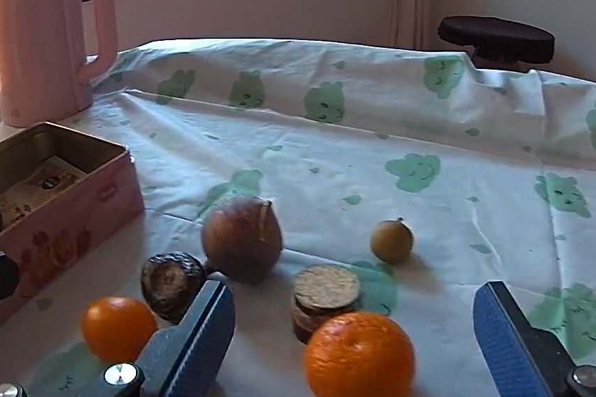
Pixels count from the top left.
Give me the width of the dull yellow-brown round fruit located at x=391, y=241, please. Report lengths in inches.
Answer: 1.0 inches.
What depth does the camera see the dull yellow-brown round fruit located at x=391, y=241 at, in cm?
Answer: 25.0 centimetres.
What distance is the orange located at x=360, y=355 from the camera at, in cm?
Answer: 15.8 centimetres.
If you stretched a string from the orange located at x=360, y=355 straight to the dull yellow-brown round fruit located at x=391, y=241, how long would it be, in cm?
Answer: 9.9 centimetres.
